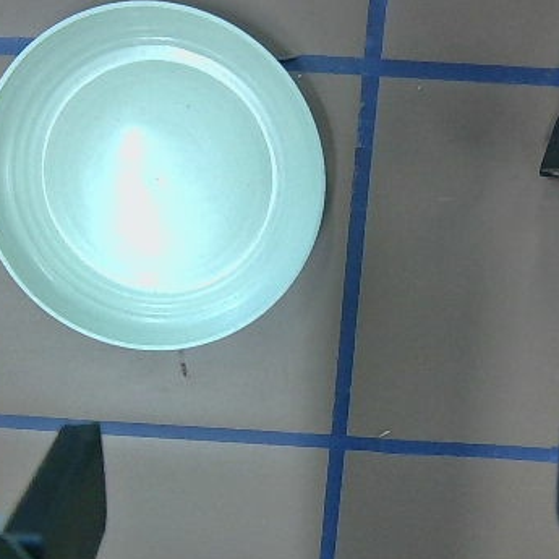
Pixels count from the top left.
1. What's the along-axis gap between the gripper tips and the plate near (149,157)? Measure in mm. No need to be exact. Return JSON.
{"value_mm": 293}
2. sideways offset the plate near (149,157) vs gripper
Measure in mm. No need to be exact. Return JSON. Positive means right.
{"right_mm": -91}
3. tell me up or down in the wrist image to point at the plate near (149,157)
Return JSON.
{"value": "up"}
